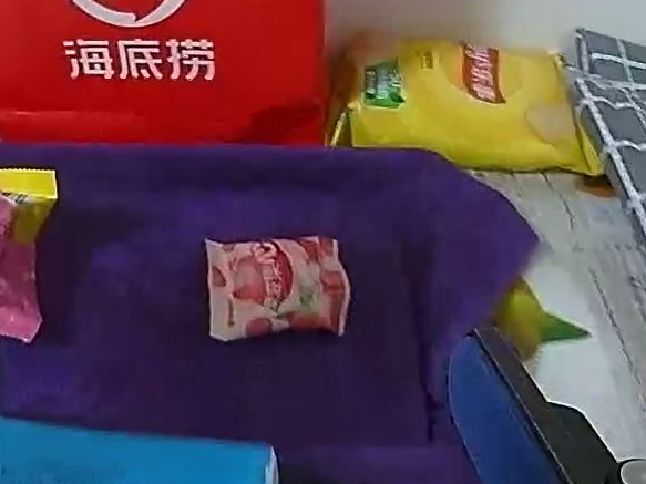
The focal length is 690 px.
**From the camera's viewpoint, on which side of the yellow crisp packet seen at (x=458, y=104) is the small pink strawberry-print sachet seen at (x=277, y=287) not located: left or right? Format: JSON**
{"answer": "right"}

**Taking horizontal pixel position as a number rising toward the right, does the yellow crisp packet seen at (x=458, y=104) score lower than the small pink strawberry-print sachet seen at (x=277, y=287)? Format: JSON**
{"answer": "no"}

